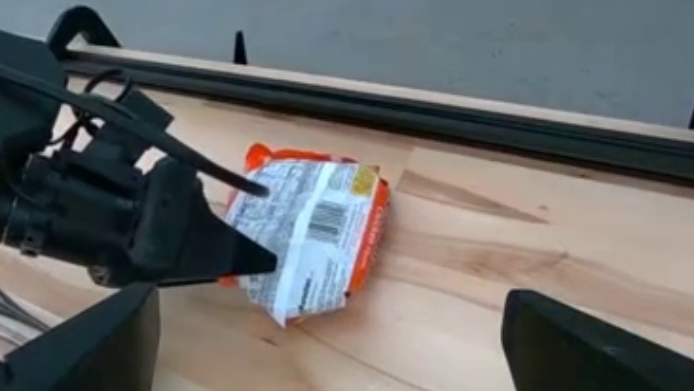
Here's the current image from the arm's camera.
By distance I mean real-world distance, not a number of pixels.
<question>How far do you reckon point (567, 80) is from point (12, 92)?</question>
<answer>5.0 feet</answer>
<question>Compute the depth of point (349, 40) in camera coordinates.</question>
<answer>6.2 feet</answer>
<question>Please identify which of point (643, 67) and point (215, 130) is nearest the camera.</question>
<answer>Point (215, 130)</answer>
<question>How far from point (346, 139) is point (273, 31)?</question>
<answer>5.2 feet</answer>
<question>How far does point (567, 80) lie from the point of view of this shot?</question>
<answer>5.2 feet</answer>
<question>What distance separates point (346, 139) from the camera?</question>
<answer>1.6 feet</answer>
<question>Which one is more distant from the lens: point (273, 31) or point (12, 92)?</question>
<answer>Point (273, 31)</answer>
